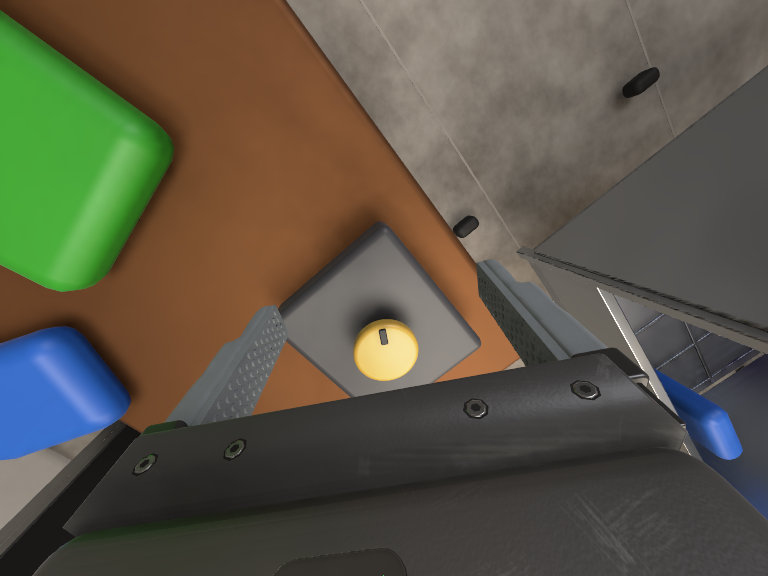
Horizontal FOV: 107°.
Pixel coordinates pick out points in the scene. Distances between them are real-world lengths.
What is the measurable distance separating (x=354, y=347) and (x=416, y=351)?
53 mm

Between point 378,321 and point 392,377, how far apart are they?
52 mm

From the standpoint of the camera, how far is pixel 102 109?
0.19m

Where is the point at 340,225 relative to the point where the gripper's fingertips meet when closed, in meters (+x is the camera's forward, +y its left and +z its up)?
(0.125, 0.039, 0.067)

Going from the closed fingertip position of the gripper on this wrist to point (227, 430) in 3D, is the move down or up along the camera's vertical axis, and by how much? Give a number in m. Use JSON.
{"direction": "down", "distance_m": 0.026}

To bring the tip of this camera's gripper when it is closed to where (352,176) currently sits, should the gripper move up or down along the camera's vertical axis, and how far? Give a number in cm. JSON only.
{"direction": "up", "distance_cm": 11.0}

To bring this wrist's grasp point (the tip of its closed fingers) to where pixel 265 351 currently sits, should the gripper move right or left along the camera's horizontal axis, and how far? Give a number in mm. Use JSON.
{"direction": "left", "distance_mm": 51}

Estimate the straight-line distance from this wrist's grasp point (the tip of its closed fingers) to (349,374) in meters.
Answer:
0.15

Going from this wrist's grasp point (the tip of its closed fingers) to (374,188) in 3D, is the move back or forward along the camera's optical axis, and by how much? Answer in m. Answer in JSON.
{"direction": "forward", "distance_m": 0.118}

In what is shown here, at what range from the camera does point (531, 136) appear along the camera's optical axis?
1.03 meters

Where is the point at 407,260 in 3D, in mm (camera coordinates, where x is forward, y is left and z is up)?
(247, -20, 24)

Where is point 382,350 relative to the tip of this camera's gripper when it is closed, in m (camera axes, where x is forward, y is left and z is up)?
(0.086, -0.002, -0.046)

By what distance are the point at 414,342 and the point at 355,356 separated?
0.05m

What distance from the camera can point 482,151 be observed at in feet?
3.38

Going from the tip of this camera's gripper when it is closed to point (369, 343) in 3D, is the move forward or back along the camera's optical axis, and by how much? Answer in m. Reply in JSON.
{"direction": "forward", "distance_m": 0.082}

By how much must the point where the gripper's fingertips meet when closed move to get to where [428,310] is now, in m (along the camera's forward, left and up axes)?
(0.112, -0.045, -0.015)

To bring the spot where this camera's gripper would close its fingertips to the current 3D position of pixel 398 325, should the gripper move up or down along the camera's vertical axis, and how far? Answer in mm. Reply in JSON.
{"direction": "down", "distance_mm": 25}

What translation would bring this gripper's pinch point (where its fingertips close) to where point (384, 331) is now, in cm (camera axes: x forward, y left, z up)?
(7.7, -0.4, -2.9)

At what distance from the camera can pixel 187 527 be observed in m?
0.05

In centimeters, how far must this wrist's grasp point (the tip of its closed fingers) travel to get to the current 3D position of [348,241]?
14.5
